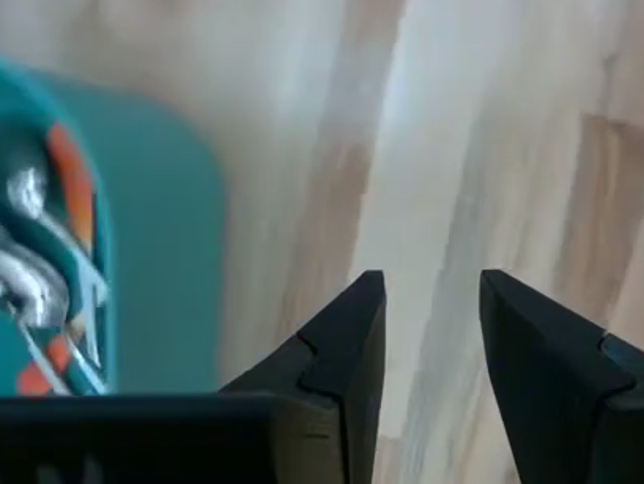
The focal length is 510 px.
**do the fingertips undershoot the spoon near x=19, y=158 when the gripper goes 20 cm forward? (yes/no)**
No.

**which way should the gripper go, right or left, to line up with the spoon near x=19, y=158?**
Left.

